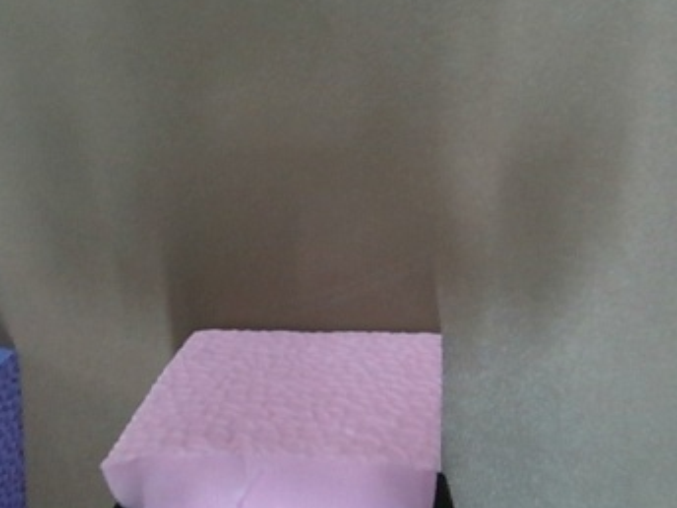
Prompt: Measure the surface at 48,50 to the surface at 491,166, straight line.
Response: It comes to 103 millimeters.

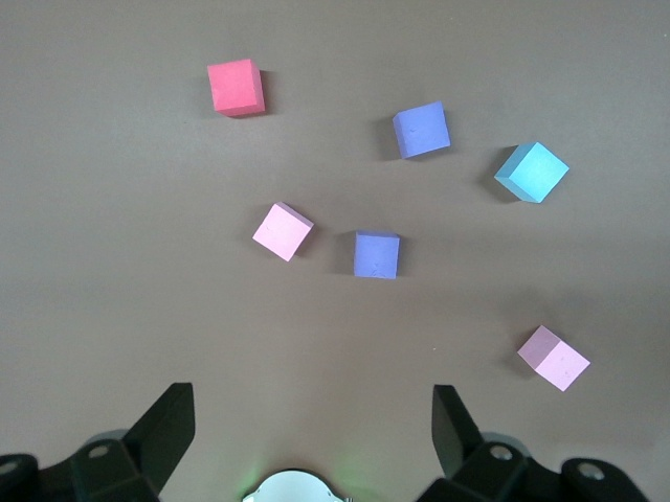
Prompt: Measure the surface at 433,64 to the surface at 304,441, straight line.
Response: It comes to 647 millimeters.

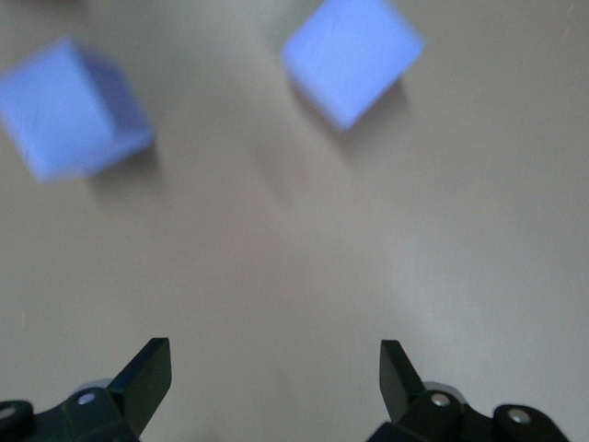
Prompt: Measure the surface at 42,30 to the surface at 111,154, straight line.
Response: It comes to 104 millimeters.

